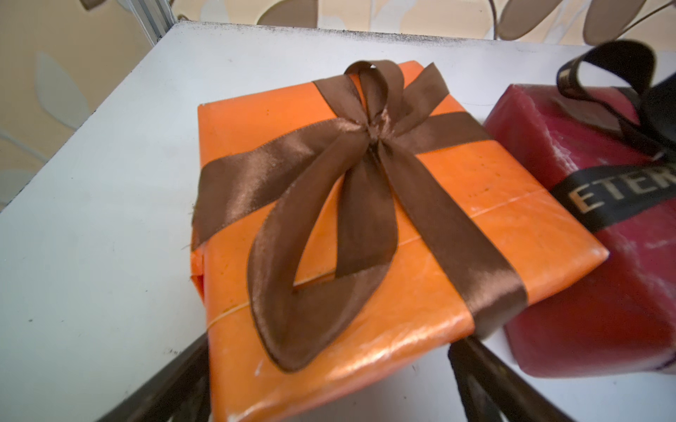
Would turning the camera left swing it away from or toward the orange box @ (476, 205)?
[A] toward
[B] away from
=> [B] away from
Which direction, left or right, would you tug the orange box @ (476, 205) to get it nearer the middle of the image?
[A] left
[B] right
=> [A] left
